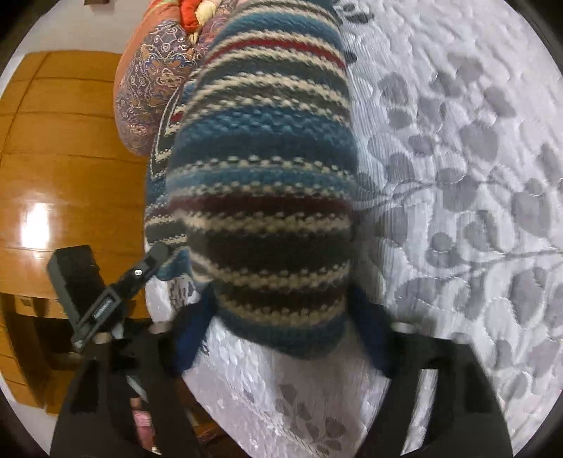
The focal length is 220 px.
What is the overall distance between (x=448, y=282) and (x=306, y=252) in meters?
0.076

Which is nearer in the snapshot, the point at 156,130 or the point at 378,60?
the point at 378,60

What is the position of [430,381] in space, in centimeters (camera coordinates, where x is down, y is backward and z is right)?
(8.3, -7.7, 8.3)

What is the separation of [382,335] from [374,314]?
0.014 m

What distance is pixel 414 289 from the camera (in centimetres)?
9.7

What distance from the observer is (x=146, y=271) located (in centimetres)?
17.7

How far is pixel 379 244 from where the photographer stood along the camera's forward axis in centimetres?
11.4

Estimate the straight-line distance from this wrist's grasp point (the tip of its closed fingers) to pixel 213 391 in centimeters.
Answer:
28.5

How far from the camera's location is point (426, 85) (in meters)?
0.085

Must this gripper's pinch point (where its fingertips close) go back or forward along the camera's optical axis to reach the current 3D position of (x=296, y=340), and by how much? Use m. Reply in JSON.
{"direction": "back", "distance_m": 0.033}

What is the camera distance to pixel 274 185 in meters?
0.086

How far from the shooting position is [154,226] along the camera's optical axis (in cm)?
19.3

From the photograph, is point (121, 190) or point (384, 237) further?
point (121, 190)

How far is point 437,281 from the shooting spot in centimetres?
8.8

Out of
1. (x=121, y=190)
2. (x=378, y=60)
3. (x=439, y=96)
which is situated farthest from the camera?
(x=121, y=190)

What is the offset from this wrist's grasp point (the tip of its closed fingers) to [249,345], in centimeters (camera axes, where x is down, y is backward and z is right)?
(8.0, -6.8, -3.4)

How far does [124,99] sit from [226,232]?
0.658 meters

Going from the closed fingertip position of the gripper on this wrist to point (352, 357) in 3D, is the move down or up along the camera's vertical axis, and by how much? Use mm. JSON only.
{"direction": "down", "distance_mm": 45}

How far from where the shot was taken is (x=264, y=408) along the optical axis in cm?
18.0

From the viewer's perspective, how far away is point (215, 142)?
0.087 m

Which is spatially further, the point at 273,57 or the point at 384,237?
the point at 384,237

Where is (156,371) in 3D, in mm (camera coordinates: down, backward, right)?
(49, -55, -44)

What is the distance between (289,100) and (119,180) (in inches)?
75.03

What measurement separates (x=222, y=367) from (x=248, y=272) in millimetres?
233

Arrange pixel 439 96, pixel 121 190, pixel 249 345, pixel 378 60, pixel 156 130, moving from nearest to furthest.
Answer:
pixel 439 96 → pixel 378 60 → pixel 249 345 → pixel 156 130 → pixel 121 190

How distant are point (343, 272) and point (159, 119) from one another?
2.254ft

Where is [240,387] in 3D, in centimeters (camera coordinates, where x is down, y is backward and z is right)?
(19.1, -21.2, -5.1)
